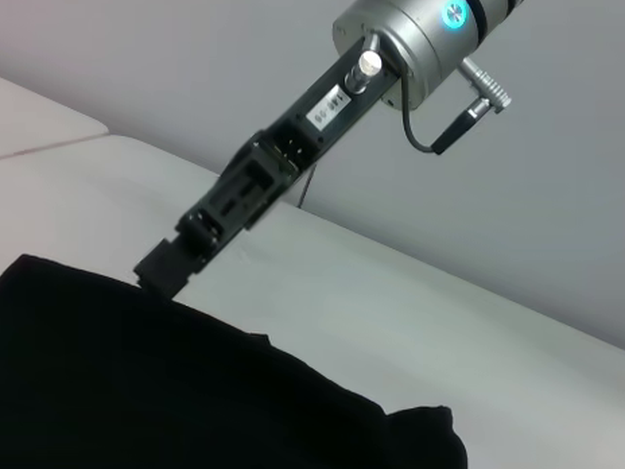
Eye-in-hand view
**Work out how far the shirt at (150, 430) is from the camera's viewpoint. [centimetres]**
36.7cm

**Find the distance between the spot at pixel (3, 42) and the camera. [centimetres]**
80.7cm

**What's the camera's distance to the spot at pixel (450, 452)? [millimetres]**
434mm

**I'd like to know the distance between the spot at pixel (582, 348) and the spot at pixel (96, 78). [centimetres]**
51.4cm

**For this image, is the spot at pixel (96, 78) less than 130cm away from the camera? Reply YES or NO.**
YES

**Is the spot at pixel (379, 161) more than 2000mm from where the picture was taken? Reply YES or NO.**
NO

